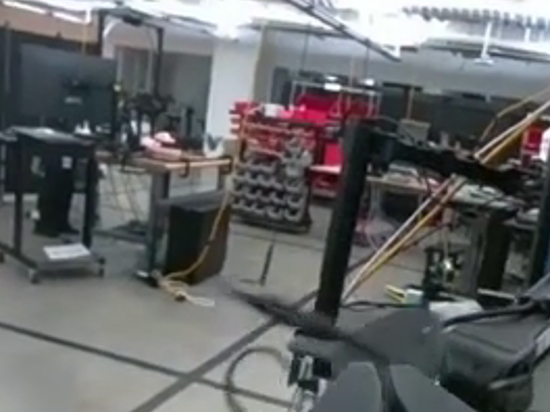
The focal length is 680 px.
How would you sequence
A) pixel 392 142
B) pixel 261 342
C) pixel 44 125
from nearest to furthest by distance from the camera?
pixel 392 142 < pixel 261 342 < pixel 44 125

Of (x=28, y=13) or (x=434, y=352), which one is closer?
(x=434, y=352)

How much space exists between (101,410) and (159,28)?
3.54m

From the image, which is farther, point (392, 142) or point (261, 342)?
point (261, 342)

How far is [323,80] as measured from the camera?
18.180ft

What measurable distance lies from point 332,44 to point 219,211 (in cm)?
174.6

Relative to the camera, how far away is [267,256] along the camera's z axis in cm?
531.5

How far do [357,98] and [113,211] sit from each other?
6.939 feet

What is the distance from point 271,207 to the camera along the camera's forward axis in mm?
5699

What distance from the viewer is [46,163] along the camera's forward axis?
15.520 feet

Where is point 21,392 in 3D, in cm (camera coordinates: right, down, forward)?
(-107.8, 80.0, 288.4)

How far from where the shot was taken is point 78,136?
4.40 metres

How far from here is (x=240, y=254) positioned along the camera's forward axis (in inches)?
213.03

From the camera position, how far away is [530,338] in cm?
47.5

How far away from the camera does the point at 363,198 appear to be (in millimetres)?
1163

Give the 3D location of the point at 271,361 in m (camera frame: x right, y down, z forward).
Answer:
(-0.013, 0.836, 3.574)

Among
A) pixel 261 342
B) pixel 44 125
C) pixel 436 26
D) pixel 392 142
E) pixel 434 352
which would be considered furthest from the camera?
pixel 436 26

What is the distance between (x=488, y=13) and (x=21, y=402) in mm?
4235

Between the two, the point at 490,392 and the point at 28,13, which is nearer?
the point at 490,392

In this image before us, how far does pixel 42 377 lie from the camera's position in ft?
9.97

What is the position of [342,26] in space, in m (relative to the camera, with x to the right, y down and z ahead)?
(0.540, -1.393, 5.397)

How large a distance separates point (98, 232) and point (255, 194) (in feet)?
4.55

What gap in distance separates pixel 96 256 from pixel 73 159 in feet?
2.23
